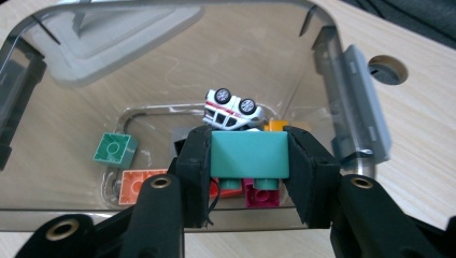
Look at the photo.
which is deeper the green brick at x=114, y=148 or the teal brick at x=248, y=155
the green brick

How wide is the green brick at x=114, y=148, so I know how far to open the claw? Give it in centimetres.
about 3.6 centimetres

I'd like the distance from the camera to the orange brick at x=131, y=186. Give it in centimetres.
about 22.4 centimetres

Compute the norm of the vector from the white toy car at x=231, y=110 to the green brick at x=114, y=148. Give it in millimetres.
about 129 millimetres

